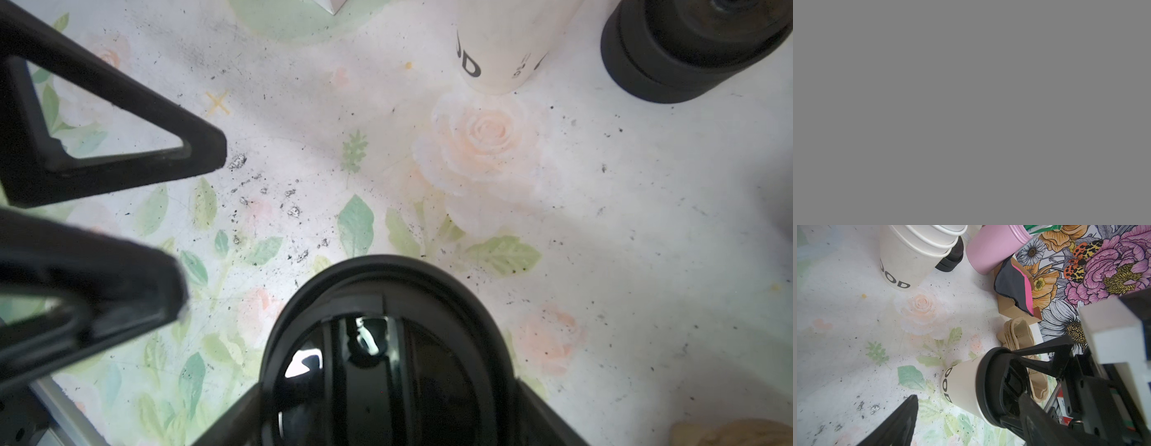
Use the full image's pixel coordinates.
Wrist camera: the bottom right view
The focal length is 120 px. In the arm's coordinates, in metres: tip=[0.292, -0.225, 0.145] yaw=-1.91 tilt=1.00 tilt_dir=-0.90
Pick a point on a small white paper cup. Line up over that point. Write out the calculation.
Small white paper cup: pixel (963, 383)
Going straight down, the gripper lands at: (913, 388)
Offset right in the image ≈ 0.042 m
Offset up in the image ≈ 0.008 m
Image right, in the arm's axes = (cos(yaw), sin(yaw)) = (cos(-1.91), sin(-1.91)) = (-0.333, -0.943)
Image up, in the arm's axes = (-sin(yaw), cos(yaw)) = (0.943, -0.333)
Move = offset right · image right + offset up · image up = 0.042 · (-0.333, -0.943) + 0.008 · (0.943, -0.333) = (-0.006, -0.042) m
Target = tip + move = (0.292, -0.225) + (-0.006, -0.042) = (0.286, -0.267) m
Distance to move = √((-0.006)² + (-0.042)²) = 0.042 m
Lined up to begin with (within 0.02 m)? 0.042 ≥ 0.02, so no
